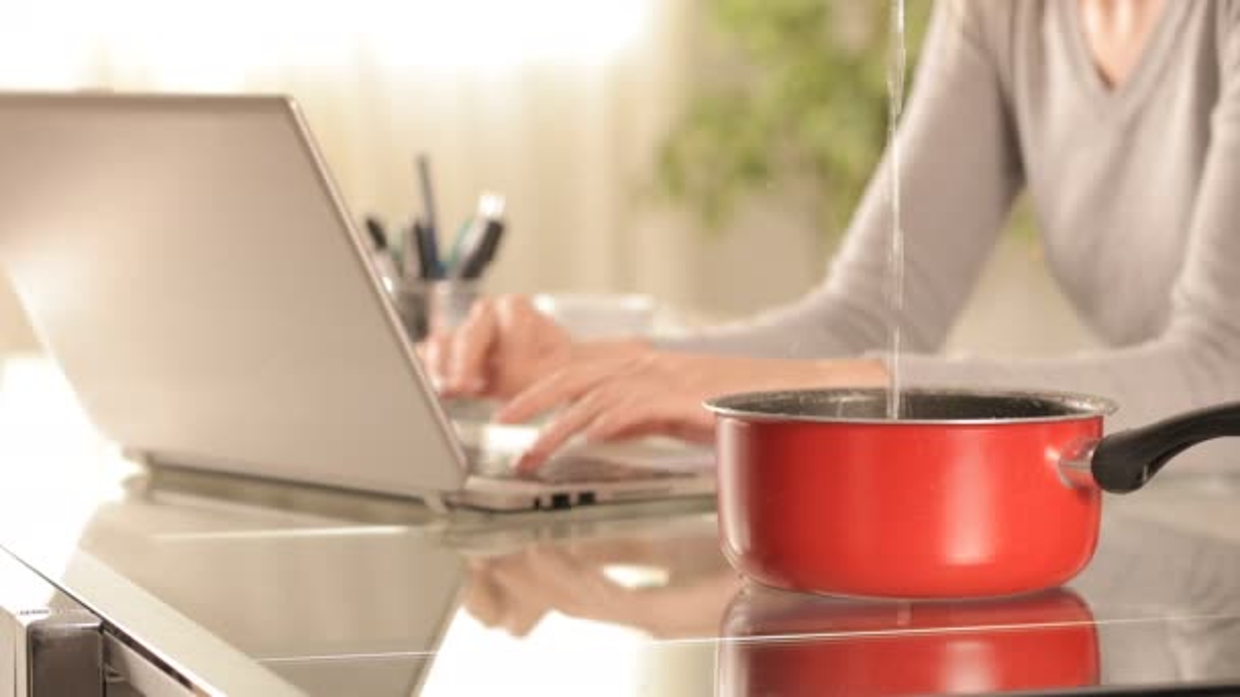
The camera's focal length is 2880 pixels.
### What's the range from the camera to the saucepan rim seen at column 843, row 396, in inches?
50.7 in

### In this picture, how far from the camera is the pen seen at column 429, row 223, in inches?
92.0 in

